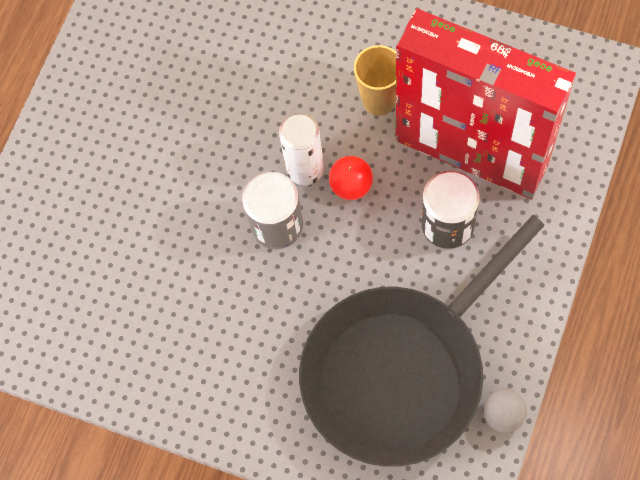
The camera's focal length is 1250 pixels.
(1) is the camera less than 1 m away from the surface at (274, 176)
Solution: no
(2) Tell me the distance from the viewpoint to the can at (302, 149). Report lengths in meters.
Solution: 1.64 m
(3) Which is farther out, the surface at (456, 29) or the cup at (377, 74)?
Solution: the cup at (377, 74)
